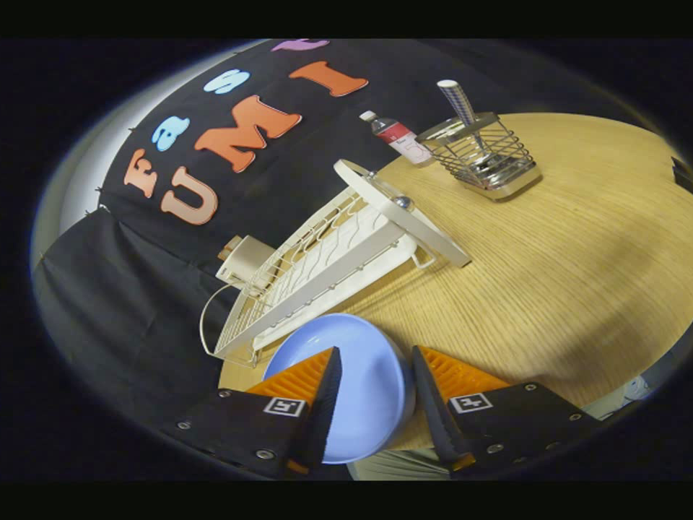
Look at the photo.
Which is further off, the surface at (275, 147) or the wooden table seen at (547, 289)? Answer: The surface at (275, 147).
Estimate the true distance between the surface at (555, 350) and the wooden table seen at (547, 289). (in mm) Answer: Around 44 mm.
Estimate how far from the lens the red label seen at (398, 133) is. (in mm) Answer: Around 394 mm.
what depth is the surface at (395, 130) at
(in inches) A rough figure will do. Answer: Around 15 in.
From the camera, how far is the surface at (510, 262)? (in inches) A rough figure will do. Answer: Around 5 in.
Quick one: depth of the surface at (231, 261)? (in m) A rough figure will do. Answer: Around 0.60 m.
